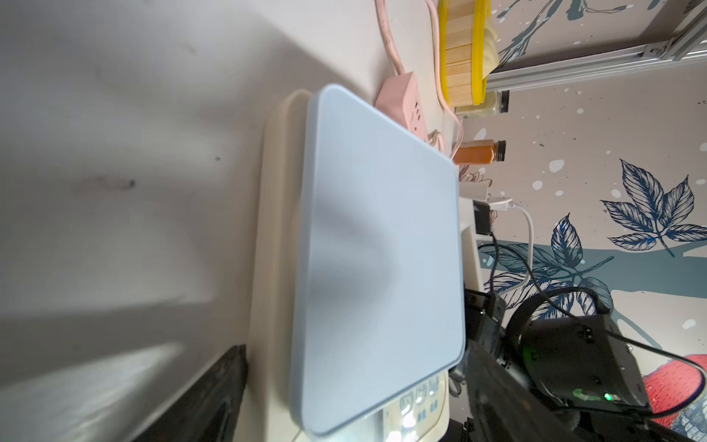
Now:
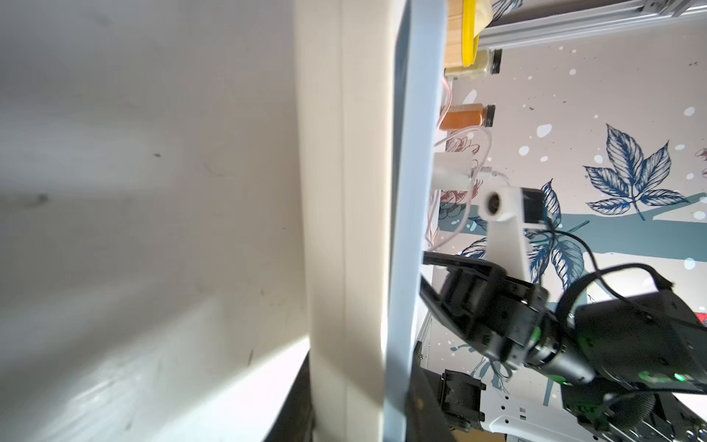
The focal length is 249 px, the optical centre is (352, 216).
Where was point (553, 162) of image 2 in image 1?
[569, 196]
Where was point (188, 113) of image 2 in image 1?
[242, 126]
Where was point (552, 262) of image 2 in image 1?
[578, 300]
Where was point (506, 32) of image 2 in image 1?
[512, 76]
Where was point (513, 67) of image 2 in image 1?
[521, 107]
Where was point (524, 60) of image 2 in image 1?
[530, 101]
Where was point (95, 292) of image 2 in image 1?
[156, 272]
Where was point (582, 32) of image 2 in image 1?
[586, 76]
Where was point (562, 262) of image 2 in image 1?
[589, 301]
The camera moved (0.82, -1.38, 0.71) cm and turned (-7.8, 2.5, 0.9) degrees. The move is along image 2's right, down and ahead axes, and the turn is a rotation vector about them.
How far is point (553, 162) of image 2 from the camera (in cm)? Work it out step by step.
Same point in image 1: (569, 196)
Lens distortion: small
Corrected for the turn = (569, 196) rotated by (7.8, -2.5, -0.9) degrees = (554, 159)
Parallax in y = 159 − 162 = -3 px, too small to triangulate
Depth ≈ 65.2 cm
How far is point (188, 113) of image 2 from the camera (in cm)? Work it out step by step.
Same point in image 1: (242, 126)
Lens distortion: small, but non-square pixels can throw off triangulation
Depth ≈ 8.9 cm
